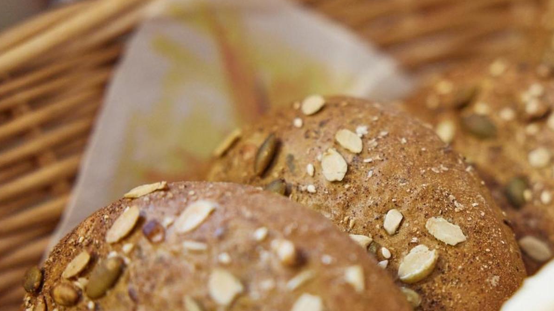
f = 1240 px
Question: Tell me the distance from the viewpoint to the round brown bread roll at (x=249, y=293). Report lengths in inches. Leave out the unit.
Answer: 10.6

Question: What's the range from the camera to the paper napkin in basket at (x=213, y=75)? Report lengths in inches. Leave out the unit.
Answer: 16.0

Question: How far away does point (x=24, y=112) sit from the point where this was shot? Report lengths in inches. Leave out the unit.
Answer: 14.2

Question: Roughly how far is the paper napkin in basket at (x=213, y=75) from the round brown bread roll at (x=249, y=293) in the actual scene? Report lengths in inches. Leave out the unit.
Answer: 6.1

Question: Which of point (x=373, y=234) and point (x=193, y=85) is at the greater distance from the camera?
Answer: point (x=193, y=85)

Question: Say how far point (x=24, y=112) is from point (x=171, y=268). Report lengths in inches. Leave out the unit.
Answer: 4.5

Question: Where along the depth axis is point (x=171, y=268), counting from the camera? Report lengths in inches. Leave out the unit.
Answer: 10.8

